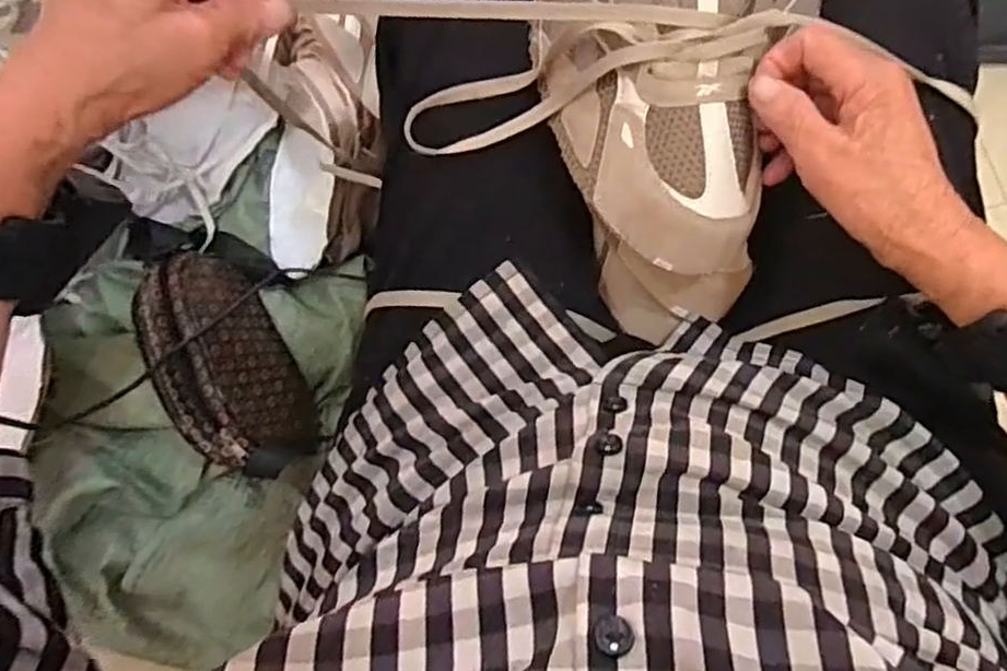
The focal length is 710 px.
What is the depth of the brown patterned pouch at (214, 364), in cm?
69.6
